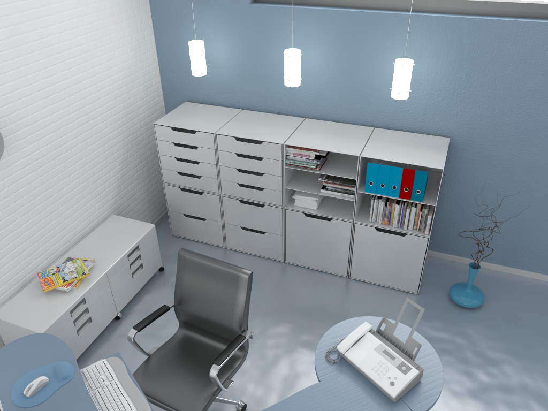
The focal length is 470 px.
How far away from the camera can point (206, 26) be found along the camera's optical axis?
12.8 ft

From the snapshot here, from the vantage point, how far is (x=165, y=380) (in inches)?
104

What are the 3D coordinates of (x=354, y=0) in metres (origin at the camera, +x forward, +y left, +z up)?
(3.45, -0.59, 1.49)

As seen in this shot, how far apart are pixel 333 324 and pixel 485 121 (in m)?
1.86

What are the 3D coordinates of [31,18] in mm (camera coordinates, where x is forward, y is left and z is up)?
(2948, 1504, 1158)

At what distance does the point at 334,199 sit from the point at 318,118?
684 millimetres

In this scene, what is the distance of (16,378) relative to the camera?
7.52 ft

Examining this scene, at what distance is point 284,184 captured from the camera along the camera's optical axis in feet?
12.2

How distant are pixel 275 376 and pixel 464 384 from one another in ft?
4.06

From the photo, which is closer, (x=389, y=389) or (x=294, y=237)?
(x=389, y=389)

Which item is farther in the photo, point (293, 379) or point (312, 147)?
point (312, 147)

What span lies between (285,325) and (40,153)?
2.11m

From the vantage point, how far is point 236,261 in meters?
4.18

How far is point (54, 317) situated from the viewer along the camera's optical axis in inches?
118

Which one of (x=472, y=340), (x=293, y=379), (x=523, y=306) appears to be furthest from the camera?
(x=523, y=306)

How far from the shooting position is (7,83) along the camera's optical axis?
2876 millimetres

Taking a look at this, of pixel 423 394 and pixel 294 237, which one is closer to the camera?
pixel 423 394

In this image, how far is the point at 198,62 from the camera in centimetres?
374

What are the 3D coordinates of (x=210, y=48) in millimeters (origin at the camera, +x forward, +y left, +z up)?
(3980, 536, 1317)

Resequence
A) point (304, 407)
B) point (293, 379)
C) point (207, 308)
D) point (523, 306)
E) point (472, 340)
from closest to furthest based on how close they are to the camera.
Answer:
1. point (304, 407)
2. point (207, 308)
3. point (293, 379)
4. point (472, 340)
5. point (523, 306)

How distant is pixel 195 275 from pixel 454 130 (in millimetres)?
2215

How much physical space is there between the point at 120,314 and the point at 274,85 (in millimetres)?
2193

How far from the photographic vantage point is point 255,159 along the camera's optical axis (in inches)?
155
